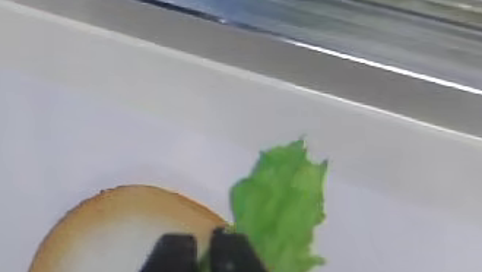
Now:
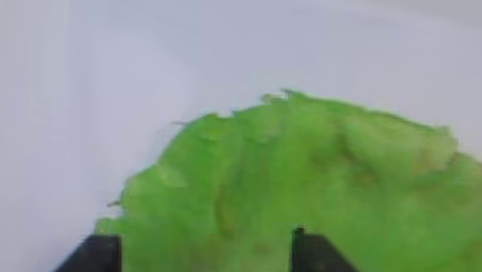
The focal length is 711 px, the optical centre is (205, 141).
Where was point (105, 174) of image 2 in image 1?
out of view
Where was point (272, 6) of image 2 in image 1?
[103, 112]
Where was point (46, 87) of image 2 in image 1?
out of view
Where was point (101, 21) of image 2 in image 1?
out of view
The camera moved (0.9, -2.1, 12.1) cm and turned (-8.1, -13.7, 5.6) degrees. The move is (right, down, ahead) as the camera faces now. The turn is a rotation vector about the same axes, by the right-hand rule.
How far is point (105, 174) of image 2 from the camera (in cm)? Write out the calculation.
Match in image 1: out of view, so can't triangulate
Depth by eye ≈ 21.2 cm
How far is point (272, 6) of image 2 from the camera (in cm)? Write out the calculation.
Match in image 1: (103, 112)
Lens distortion: small
With the camera's turn undone = (103, 112) rotated by (8.1, 13.7, -5.6) degrees = (266, 12)
Disparity in x = 266 - 272 = -6 px, too small to triangulate
Depth by eye ≈ 19.5 cm
